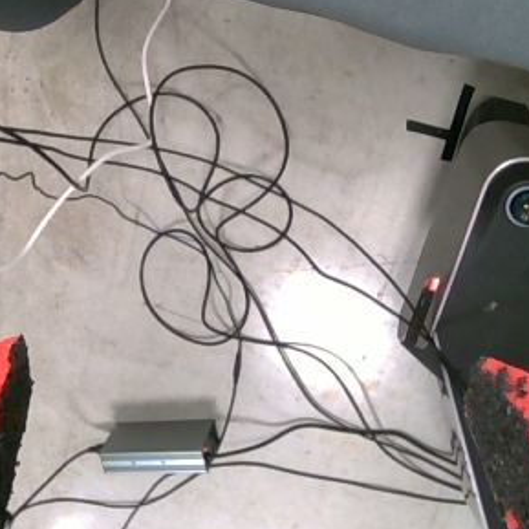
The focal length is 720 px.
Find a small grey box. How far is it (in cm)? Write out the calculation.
Location: (145, 445)
Endpoints: (101, 449), (216, 445)
Apparent size = √((216 − 101)² + (449 − 445)²) = 115 px
Real size ≈ 23.0 cm
Distance = focal length × real size / apparent size = 720 × 23.0 / 115 = 144.0 cm
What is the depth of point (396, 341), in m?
1.26
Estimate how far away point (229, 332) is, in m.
1.34
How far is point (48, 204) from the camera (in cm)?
135.9
